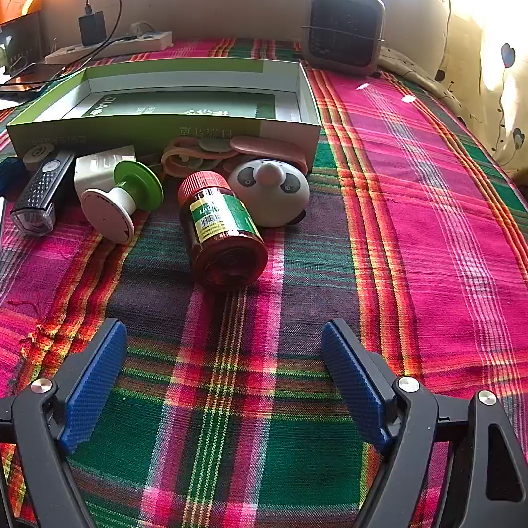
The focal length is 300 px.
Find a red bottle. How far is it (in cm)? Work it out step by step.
Position in the image: (227, 250)
Endpoints: (184, 238), (253, 222)
Size in pixels = √((253 - 184)² + (238 - 222)²) = 71 px
Real size ≈ 2.9 cm
Distance = focal length · real size / size in pixels = 300 · 2.9 / 71 = 12.3 cm
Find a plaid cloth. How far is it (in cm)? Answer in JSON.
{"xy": [224, 442], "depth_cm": 9.3}
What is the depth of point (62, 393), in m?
0.07
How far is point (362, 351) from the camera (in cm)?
8.6
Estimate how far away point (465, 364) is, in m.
0.10
